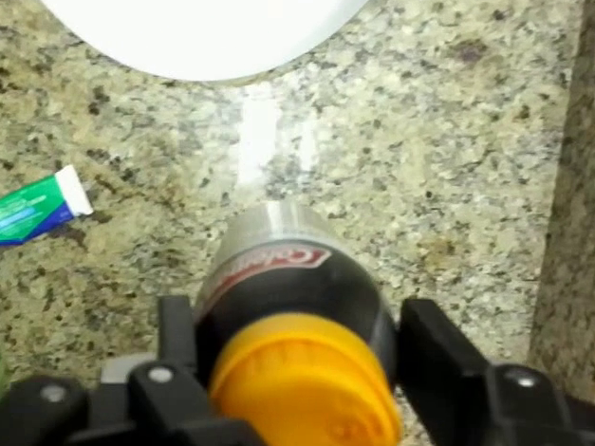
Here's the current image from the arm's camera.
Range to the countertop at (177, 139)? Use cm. around 50.2 centimetres
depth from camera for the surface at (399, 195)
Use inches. around 21.0 inches
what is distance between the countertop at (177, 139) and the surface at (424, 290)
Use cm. around 21.7 centimetres
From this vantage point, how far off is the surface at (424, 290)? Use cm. around 54.5 centimetres
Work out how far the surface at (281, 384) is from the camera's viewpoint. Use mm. around 124 millimetres
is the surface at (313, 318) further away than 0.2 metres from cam no
